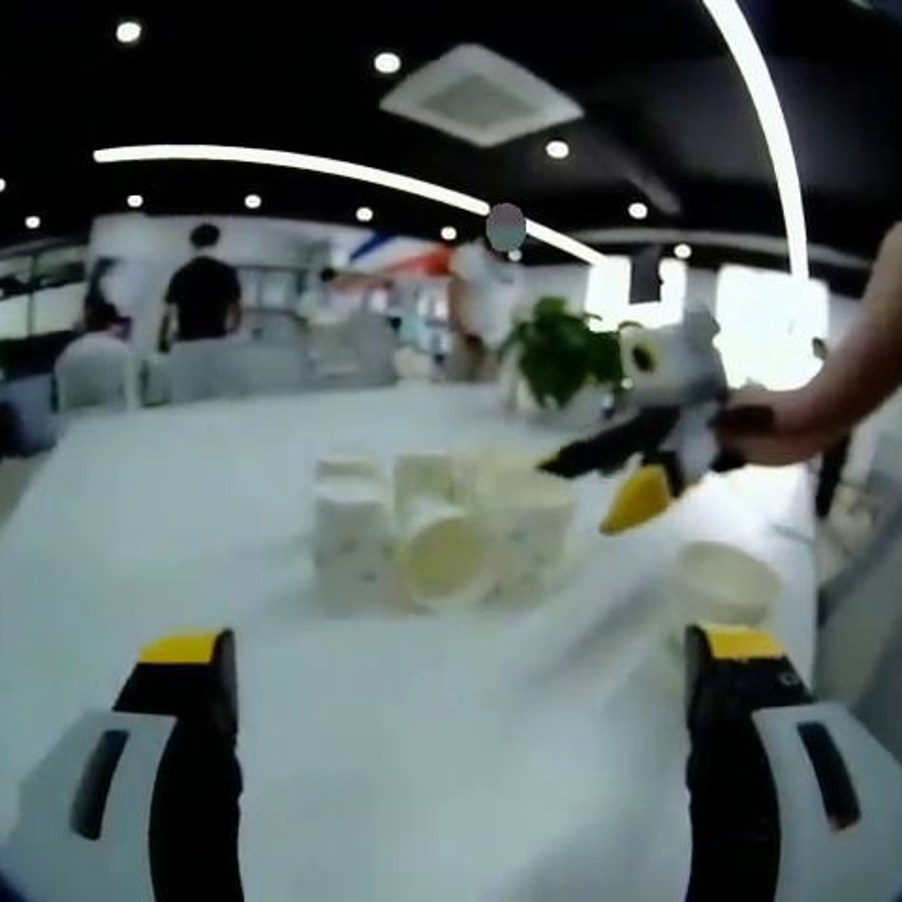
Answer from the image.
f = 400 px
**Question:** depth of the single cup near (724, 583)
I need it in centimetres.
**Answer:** 20 centimetres

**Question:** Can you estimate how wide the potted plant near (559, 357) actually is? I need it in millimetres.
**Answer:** 264 millimetres

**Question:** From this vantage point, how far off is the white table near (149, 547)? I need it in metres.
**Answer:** 0.29 metres

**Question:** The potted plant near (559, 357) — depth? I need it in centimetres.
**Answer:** 85 centimetres

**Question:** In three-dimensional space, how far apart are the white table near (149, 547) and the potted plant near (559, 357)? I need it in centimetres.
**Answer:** 82 centimetres

